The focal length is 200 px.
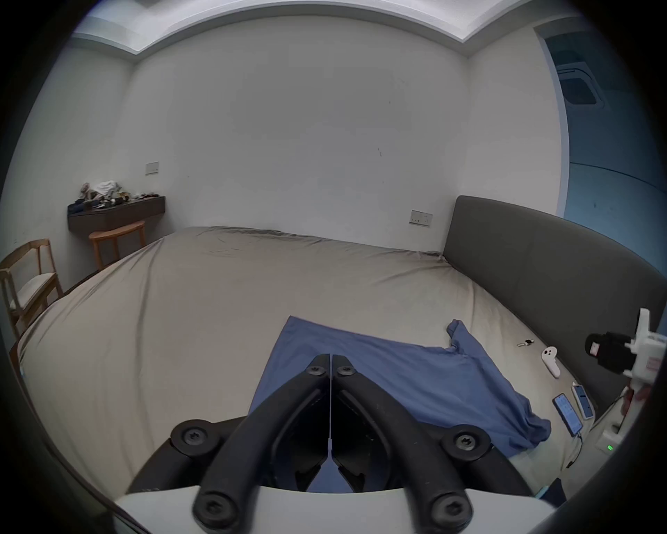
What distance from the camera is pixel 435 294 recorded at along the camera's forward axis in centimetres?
78.2

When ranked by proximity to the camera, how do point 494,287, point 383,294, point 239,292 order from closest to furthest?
point 239,292 < point 383,294 < point 494,287

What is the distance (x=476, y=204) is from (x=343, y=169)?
2.928 feet

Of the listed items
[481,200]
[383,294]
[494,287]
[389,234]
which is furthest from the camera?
[389,234]

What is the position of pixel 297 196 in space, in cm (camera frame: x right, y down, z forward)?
(-23.6, -47.1, 123.0)

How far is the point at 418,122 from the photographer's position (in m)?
1.046

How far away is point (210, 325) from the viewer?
436mm

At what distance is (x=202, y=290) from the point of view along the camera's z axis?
1.850 ft

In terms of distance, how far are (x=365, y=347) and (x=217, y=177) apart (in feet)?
4.593

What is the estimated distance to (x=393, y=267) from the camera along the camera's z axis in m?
1.012

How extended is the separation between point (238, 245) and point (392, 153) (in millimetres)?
1124

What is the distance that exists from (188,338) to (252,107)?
139.8 centimetres

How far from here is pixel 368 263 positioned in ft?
3.333

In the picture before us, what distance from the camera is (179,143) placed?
0.996 meters

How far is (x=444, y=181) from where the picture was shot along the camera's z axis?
1.212m

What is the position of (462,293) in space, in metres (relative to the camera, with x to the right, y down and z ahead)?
(0.627, 0.123, 0.829)

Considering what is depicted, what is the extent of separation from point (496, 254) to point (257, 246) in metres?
1.301

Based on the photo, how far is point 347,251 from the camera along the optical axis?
1.159 m

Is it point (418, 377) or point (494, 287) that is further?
point (494, 287)

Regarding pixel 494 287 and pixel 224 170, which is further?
pixel 224 170

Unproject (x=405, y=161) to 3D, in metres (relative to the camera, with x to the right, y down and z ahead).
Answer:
(0.482, -0.721, 1.158)

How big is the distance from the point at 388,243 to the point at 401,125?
85.0cm

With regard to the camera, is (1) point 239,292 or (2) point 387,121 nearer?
(1) point 239,292
